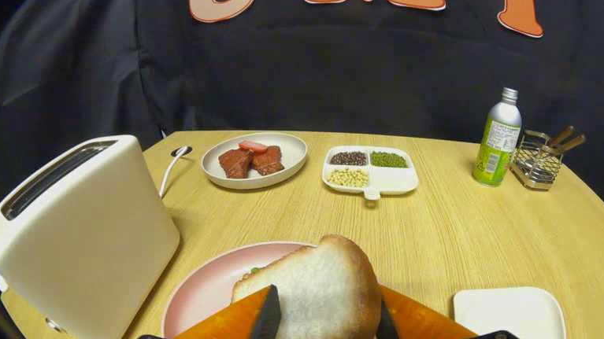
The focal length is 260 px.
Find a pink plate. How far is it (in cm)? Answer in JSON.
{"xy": [201, 296], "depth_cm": 21.5}
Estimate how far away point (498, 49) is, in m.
0.489
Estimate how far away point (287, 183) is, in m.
0.446
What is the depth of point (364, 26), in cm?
56.1
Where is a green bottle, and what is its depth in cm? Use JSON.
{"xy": [502, 130], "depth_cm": 36.0}
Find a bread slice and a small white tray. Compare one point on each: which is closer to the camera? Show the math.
Bread slice: at (323, 278), depth: about 12.8 cm
Small white tray: at (390, 180), depth: about 43.2 cm
Compare the depths: 12.8 < 43.2
Answer: bread slice
